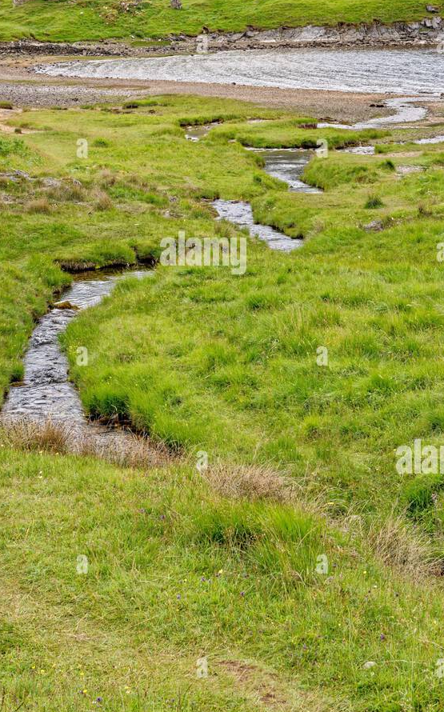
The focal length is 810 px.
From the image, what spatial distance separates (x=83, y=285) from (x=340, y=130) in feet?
121

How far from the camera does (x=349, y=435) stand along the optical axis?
15609 mm

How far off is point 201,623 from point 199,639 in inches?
11.9

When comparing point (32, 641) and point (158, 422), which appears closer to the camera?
point (32, 641)

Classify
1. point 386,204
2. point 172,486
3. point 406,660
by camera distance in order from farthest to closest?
point 386,204 > point 172,486 > point 406,660

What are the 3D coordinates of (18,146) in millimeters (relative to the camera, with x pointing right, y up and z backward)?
(-10941, 11292, -42729)

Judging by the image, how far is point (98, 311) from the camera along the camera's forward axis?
2487cm

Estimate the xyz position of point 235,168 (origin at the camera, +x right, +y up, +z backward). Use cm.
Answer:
(80, 1089, -4646)

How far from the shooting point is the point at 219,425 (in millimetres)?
16655

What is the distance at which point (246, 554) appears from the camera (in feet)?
35.0

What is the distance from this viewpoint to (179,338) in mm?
21341

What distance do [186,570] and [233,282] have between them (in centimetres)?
1521

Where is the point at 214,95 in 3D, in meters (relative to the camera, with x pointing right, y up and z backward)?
(-0.76, 25.24, -77.02)

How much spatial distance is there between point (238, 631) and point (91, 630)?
5.29ft

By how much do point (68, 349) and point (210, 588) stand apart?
13.6 m

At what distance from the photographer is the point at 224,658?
8.71 m

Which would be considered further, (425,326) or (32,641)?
(425,326)

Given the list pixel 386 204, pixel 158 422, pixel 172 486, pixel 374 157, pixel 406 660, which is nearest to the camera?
pixel 406 660

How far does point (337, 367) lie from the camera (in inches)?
695

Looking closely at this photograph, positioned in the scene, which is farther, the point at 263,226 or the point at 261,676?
the point at 263,226

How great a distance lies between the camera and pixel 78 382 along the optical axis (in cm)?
2020

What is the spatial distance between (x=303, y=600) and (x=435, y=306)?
1161 cm

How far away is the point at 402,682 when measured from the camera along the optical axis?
8.02 meters
